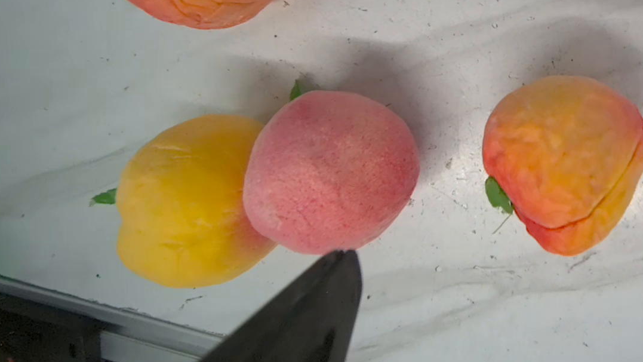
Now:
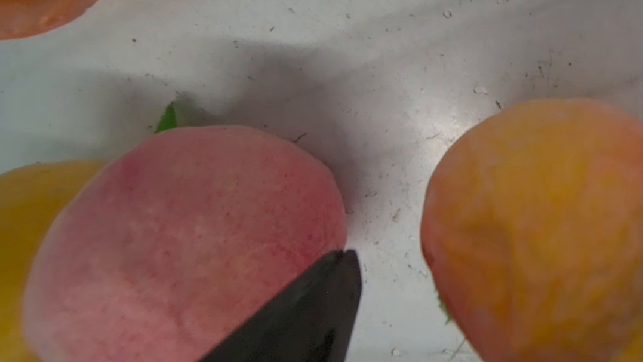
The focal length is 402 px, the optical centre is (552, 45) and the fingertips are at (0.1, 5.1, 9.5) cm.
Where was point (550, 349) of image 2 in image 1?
[558, 196]
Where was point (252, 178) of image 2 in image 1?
[372, 119]
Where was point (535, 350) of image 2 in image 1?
[550, 198]
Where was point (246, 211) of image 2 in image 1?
[372, 137]
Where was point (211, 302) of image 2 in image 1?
[355, 185]
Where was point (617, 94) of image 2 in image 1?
[601, 79]
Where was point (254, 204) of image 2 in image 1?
[376, 134]
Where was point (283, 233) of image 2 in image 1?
[391, 153]
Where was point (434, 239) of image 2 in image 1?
[496, 141]
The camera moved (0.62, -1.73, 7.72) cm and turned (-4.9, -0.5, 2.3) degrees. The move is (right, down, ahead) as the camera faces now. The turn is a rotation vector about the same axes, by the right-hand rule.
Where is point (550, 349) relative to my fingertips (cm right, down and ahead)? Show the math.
Match in image 1: (558, 196)
Lens distortion: small
Corrected for the turn = (558, 196) rotated by (4.9, 0.5, -2.3) degrees = (567, 158)
Shift in y = 158 − 349 = -191 px
Pixels from centre = 158 − 45 = 113 px
Depth = (focal length × move down − pixels from centre × move ahead) / shift = (402 × (-1.73) − 113 × 7.72) / (-191) = (-695.46 − 872.36) / (-191) = -1567.82 / (-191) = 8.2 cm
Right of the camera ≈ 0.0 cm
Down from the camera ≈ 5.8 cm
From the fingertips = (right, down, depth) − fingertips = (0.0, 5.8, 8.2) − (0.1, 5.1, 9.5) = (-0.1, 0.7, -1.3) cm
Between the fingers? yes
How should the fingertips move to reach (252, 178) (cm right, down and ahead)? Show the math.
Match in image 1: (372, 119)
Lens distortion: small
Corrected for the turn = (372, 119) rotated by (4.9, 0.5, -2.3) degrees = (381, 91)
Shift in x = 381 − 252 = 129 px
Pixels from centre = 381 − 552 = -171 px
Depth = (focal length × move right − pixels from centre × move ahead) / shift = (402 × 0.62 − (-171) × 7.72) / 129 = (249.24 − (-1320.12)) / 129 = 1569.36 / 129 = 12.2 cm
Right of the camera ≈ -9.1 cm
Down from the camera ≈ 3.8 cm
From the fingertips = (right, down, depth) − fingertips = (-9.1, 3.8, 12.2) − (0.1, 5.1, 9.5) = (-9.2, -1.3, 2.7) cm
Between the fingers? no
